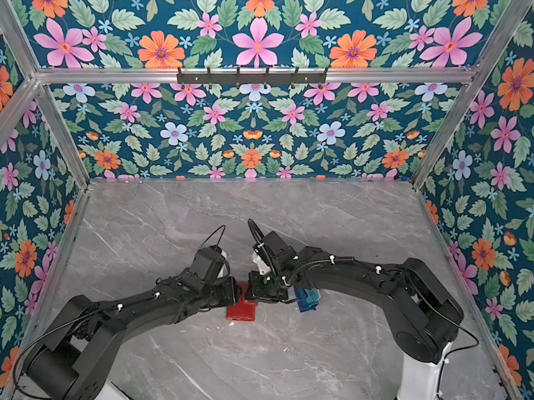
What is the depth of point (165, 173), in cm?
125.0
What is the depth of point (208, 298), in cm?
76.7
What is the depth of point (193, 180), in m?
1.26
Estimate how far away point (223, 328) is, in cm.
90.7
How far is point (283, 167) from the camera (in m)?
1.23
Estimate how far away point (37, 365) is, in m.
0.46
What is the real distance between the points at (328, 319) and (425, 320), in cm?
43.7
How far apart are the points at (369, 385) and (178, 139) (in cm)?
87.7
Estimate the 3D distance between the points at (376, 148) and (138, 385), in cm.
99.6
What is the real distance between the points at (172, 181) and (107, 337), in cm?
84.0
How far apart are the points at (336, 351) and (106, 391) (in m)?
0.55
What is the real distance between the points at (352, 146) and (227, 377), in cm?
80.7
